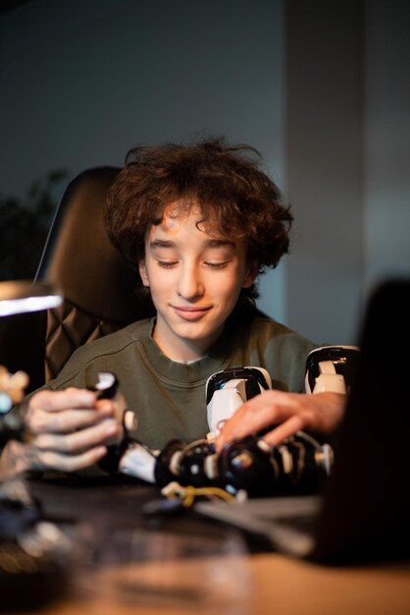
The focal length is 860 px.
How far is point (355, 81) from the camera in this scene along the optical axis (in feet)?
11.5

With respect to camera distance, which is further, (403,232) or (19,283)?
(403,232)

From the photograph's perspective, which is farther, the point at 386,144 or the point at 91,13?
the point at 91,13

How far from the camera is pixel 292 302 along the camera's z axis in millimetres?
3352

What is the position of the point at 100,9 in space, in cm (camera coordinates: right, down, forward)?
(-54, -154, 448)

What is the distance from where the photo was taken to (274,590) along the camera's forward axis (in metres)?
0.50

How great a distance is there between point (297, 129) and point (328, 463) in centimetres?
266

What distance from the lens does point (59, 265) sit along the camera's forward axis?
1.51 meters

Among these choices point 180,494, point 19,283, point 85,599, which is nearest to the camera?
point 85,599

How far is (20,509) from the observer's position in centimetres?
63

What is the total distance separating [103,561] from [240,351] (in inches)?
36.0

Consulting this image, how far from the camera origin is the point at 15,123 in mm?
5160

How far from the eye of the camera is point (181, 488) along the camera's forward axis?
79cm

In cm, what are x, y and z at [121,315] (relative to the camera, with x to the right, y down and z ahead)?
(-15, 2, 158)

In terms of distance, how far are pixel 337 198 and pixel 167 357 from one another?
2226mm

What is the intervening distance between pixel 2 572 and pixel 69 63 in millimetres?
4529

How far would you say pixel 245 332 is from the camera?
4.81ft

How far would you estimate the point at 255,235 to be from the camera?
1.42m

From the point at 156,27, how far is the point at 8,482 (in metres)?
3.71

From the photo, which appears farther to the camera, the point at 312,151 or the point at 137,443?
the point at 312,151

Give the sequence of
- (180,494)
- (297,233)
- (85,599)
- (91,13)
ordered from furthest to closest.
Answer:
(91,13), (297,233), (180,494), (85,599)

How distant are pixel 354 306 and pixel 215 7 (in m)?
1.40

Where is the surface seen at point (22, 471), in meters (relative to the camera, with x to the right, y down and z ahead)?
(-0.17, 0.15, 0.80)
